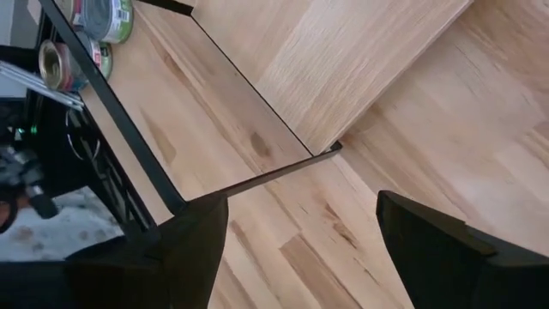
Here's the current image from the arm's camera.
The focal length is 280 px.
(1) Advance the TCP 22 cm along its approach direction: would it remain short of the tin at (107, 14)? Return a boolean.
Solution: true
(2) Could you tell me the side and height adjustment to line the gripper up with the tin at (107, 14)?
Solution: left: 25.4 cm, up: 10.5 cm
